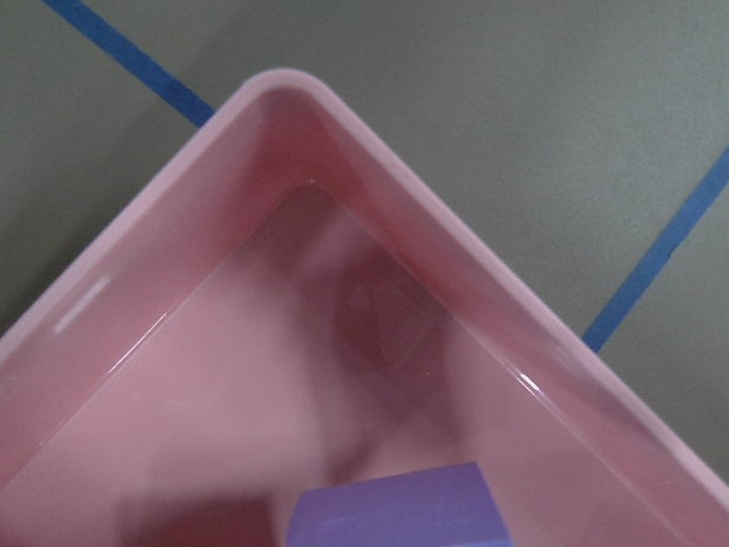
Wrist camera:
Operator: distance from camera to pixel <241, 372>? [centimetres] A rough figure will do. Tell me briefly.
Robot: Pixel <241, 372> sits about 23 centimeters away.
Operator: How far away does pixel <71, 393> sit from the point where this was shot? [centimetres] A rough figure will do. Tell me briefly.
Robot: 21 centimeters from the camera.
Operator: How far does pixel <371, 70> lie from the point of view of this shot? [centimetres] A rough figure will do. Tell me briefly.
Robot: 23 centimeters.
Operator: what is distance of pixel <135, 247> to the camera
[centimetres] A rough figure will do. Tell me briefly.
Robot: The depth is 14 centimeters.
Operator: Distance of pixel <182, 318> from the lens? [centimetres] A rough figure will do. Tell me briefly.
Robot: Pixel <182, 318> sits about 23 centimeters away.
Operator: pixel <333, 298> further than 60 centimeters from cam
Robot: no
